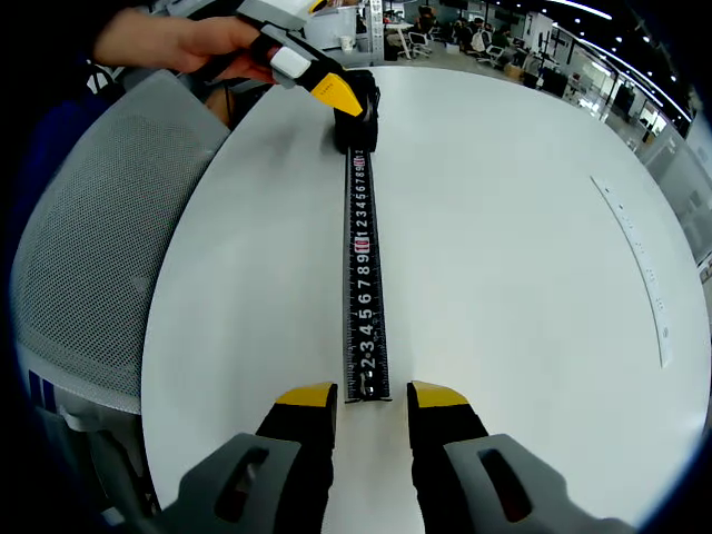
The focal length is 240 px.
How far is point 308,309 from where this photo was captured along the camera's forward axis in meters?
0.156

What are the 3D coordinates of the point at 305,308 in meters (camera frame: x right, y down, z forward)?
(-0.040, 0.025, 0.157)

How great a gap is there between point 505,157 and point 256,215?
0.282 metres

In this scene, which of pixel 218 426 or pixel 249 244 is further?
pixel 249 244

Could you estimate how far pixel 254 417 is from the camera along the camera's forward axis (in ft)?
0.405

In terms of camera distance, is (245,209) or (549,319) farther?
(245,209)

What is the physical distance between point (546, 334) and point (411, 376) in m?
0.108

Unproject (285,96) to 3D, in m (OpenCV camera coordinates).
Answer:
(-0.160, -0.356, 0.360)

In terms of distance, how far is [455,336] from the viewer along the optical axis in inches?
5.52

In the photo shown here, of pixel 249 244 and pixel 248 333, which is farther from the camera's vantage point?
pixel 249 244

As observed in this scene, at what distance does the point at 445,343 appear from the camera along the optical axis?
13.9 centimetres

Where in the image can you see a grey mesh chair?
(101, 256)

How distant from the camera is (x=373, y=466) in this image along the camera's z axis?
0.349 feet

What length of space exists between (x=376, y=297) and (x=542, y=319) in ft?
0.415

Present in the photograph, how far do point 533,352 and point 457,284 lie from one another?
0.077m

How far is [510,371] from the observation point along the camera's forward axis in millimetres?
125

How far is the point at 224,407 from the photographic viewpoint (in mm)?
126

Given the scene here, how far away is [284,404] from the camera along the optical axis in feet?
0.254
